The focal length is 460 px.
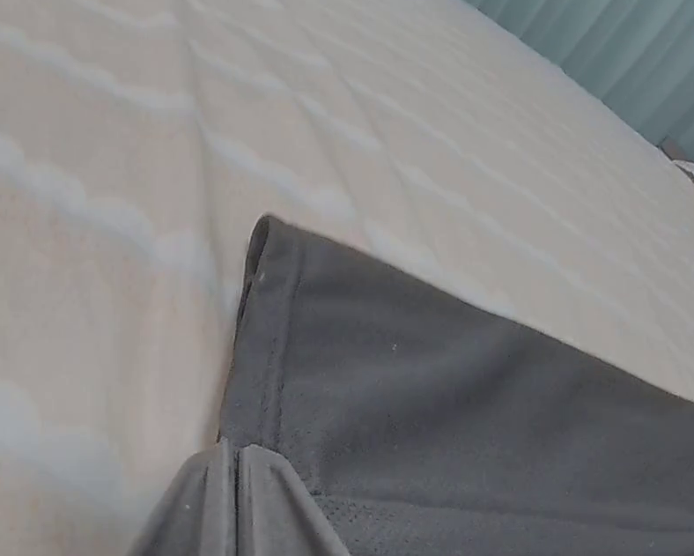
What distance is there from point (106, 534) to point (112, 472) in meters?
0.016

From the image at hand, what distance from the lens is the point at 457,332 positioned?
197 millimetres

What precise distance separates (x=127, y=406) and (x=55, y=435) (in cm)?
2.2

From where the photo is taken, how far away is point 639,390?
0.263 meters

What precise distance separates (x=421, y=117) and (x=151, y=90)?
8.77 inches

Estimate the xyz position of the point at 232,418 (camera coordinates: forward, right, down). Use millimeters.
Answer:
(126, -31, 40)

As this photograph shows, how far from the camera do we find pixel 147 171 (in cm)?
16.7

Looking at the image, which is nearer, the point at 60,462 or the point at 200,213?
the point at 60,462

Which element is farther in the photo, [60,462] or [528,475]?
[528,475]

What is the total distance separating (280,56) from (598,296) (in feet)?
0.966

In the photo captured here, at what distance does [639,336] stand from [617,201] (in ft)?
0.884

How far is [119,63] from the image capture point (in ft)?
0.654

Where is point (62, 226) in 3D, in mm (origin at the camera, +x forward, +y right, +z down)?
(132, -94, -16)

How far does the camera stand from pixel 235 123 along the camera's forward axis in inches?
8.66

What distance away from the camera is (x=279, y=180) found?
0.212m

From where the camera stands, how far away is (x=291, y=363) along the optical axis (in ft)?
0.470

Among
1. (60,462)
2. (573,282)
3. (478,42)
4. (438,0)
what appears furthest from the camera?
(438,0)

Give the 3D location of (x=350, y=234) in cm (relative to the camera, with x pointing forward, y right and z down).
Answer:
(21.6, 0.2, -2.0)

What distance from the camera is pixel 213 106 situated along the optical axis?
21.9cm

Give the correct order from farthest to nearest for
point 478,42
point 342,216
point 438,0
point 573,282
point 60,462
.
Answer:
point 438,0, point 478,42, point 573,282, point 342,216, point 60,462

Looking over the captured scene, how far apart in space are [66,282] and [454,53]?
1.912 feet

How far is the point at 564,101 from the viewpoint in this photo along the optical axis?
804 millimetres

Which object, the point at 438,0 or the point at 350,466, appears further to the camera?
the point at 438,0
